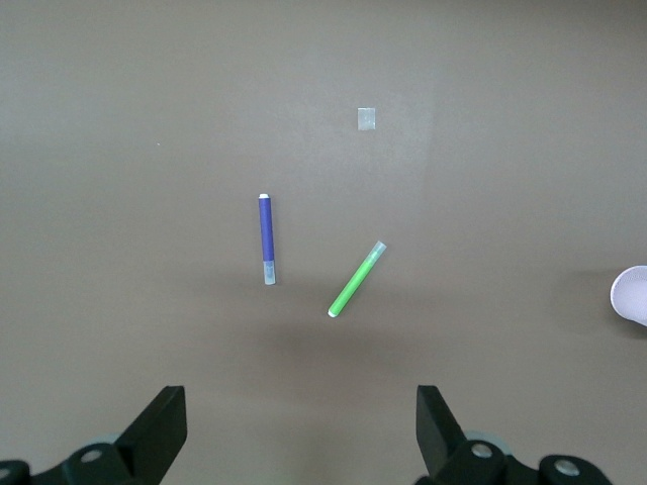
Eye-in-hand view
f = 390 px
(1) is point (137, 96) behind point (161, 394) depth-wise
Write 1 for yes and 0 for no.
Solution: 1
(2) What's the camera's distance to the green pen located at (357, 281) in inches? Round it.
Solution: Approx. 22in
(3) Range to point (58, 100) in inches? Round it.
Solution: Approx. 22in
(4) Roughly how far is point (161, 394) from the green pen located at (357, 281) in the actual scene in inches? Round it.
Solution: Approx. 17in
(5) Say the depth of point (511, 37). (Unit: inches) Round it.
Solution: Approx. 20in
